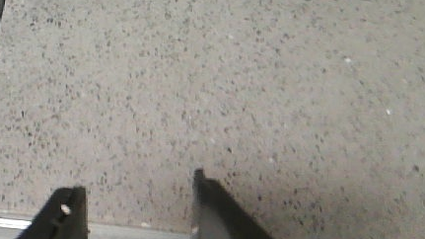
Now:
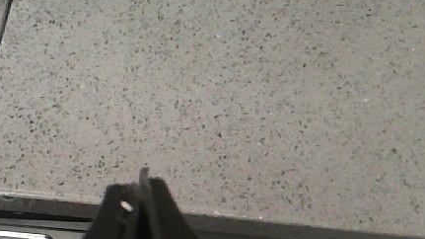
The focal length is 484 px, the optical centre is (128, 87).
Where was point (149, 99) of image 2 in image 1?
[154, 109]
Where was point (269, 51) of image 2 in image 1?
[286, 55]
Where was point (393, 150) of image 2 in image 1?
[415, 167]
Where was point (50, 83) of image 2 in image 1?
[49, 91]
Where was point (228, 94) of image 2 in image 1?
[239, 104]
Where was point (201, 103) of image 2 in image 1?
[210, 113]
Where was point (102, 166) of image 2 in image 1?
[104, 183]
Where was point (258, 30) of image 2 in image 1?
[275, 29]
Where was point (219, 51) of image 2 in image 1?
[231, 55]
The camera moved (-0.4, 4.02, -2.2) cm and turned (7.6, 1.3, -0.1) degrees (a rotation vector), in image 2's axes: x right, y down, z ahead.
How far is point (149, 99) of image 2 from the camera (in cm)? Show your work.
Match in image 1: (154, 109)
Lens distortion: small
Corrected for the turn = (154, 109) rotated by (-7.6, -1.3, 0.1) degrees = (143, 174)
Disparity in y = 174 - 99 = 75 px
Pixels from centre = 174 - 87 = 87 px
Depth = (focal length * move down - pixels from centre * move ahead) / disparity = (484 * 4.02 - 87 * (-2.2)) / 75 = (1945.68 - (-191.4)) / 75 = 2137.08 / 75 = 28.5 cm
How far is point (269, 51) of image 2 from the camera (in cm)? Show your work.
Match in image 1: (286, 55)
Lens distortion: small
Corrected for the turn = (286, 55) rotated by (-7.6, -1.3, 0.1) degrees = (274, 120)
Disparity in y = 120 - 51 = 69 px
Pixels from centre = 120 - 87 = 33 px
Depth = (focal length * move down - pixels from centre * move ahead) / disparity = (484 * 4.02 - 33 * (-2.2)) / 69 = (1945.68 - (-72.6)) / 69 = 2018.28 / 69 = 29.3 cm
